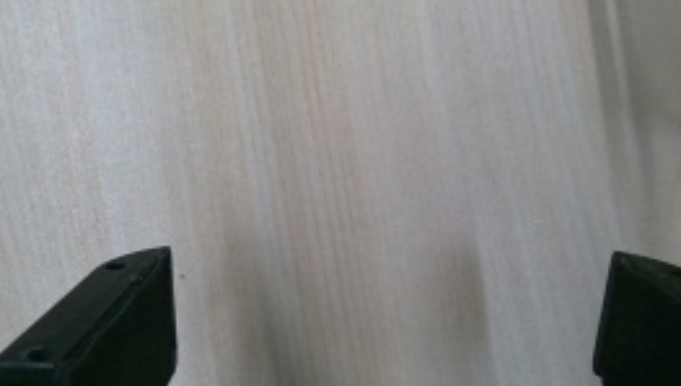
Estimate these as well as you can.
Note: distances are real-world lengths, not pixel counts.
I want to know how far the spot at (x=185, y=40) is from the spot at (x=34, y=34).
1.3 inches

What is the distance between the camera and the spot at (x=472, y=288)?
5.2 inches

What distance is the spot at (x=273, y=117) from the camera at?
5.2 inches

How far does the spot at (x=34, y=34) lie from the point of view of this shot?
5.1 inches

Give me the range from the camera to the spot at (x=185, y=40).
5.2 inches

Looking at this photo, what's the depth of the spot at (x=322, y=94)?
5.3 inches

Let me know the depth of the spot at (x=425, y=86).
5.4 inches

